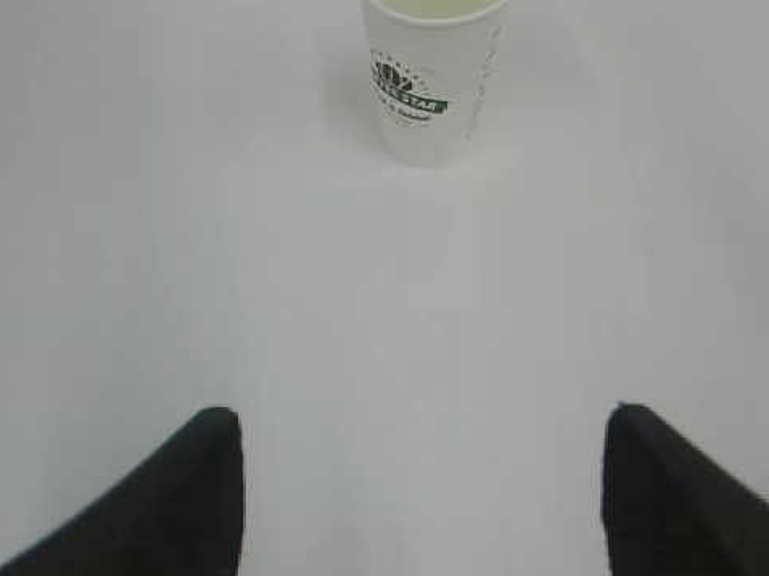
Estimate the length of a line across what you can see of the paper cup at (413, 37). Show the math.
Real size: about 7.2 cm
Opposite edges: (366, 25), (495, 59)
Size in the image = sqrt((495 - 366)^2 + (59 - 25)^2) = 133 px
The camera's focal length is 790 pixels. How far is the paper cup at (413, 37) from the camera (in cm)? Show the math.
Distance = focal length * real size / size in the image = 790 * 7.2 / 133 = 42.8 cm
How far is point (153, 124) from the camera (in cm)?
49.0
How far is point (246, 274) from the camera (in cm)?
42.3
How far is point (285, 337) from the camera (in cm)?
39.9
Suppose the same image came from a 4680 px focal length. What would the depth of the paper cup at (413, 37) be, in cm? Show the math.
Distance = focal length * real size / size in the image = 4680 * 7.2 / 133 = 253.4 cm
